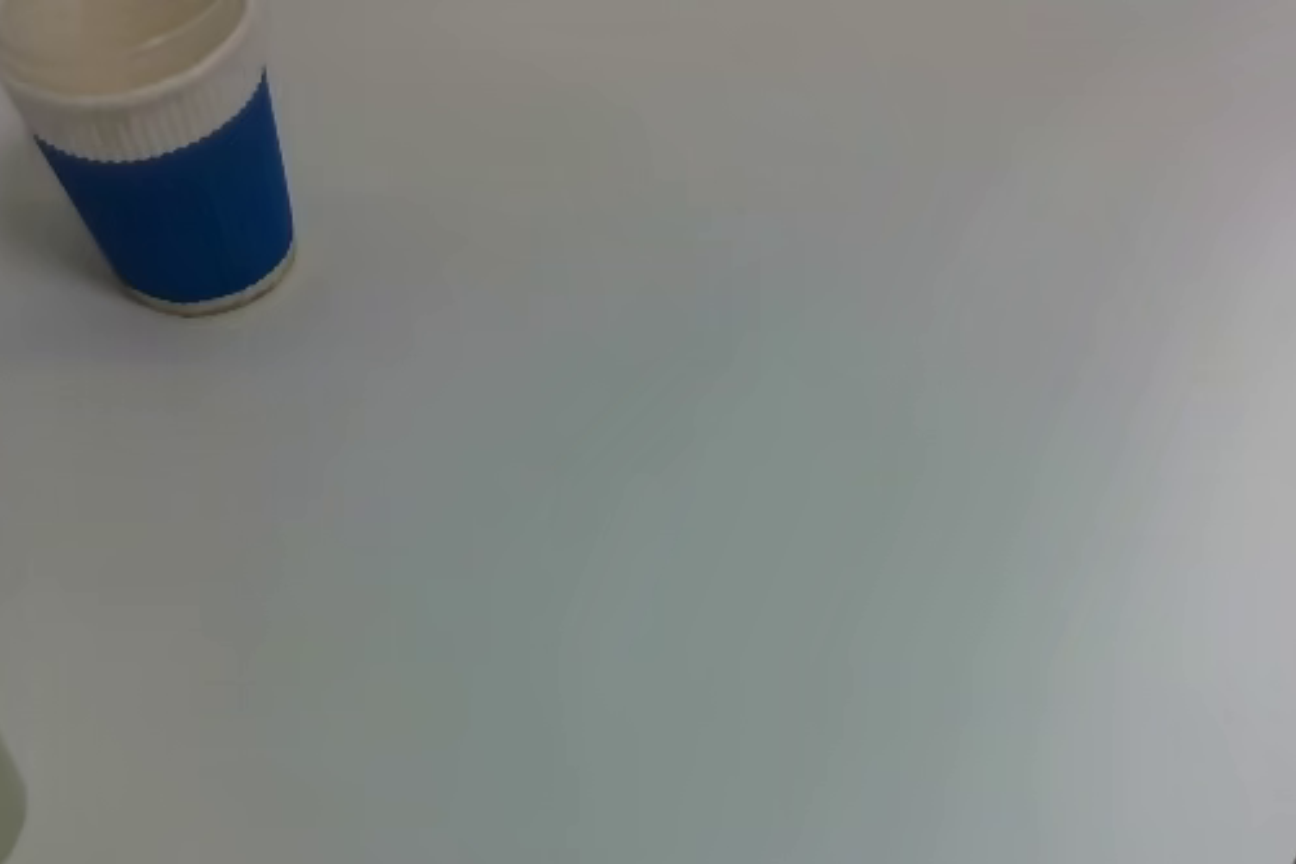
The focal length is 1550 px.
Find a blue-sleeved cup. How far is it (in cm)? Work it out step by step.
Location: (140, 97)
Opposite edges: (51, 164), (272, 125)
Size in pixels = √((272 - 51)² + (164 - 125)²) = 224 px
Real size ≈ 6.1 cm
Depth = focal length × real size / size in pixels = 1550 × 6.1 / 224 = 42.2 cm
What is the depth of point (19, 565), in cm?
43.4
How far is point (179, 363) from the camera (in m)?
0.478
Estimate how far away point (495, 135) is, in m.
0.540
